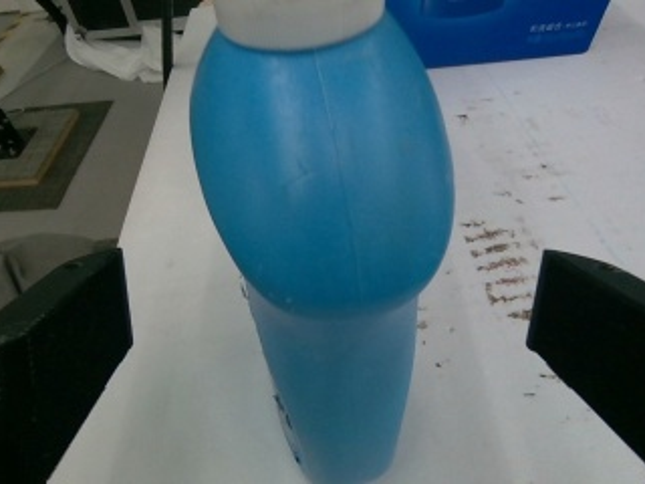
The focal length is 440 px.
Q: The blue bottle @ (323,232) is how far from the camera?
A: 74 mm
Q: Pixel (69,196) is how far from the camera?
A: 1325 mm
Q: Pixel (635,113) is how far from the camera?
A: 345 mm
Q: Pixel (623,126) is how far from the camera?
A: 336 mm
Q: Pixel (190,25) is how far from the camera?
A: 513 mm
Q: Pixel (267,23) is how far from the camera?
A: 72 mm
